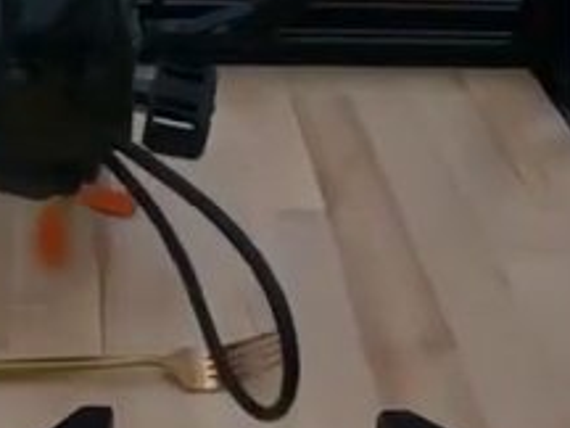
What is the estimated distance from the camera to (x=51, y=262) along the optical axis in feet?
1.501

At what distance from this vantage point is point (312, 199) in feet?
1.746

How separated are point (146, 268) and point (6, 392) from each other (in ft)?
0.360

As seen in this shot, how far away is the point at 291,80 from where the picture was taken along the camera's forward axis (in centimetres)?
63.5

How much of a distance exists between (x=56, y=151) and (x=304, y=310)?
175mm

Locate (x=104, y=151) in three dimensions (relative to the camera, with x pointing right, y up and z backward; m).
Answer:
(-0.073, 0.025, -0.342)

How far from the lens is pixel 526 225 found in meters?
0.543

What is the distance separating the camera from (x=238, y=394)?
0.404 m

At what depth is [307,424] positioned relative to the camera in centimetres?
40.0

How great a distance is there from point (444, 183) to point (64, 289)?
0.838 ft

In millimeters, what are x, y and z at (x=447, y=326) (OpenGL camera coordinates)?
(85, -61, -465)

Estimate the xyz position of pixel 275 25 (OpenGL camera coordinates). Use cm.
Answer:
(-0.9, 13.4, -63.7)

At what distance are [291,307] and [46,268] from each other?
13.4cm

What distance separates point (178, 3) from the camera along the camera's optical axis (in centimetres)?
65.6

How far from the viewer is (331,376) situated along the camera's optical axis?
42.6cm

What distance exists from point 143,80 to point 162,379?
0.504 feet

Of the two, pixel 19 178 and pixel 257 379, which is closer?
pixel 19 178

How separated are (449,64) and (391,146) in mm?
124

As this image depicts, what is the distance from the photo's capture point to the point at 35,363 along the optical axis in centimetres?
40.1
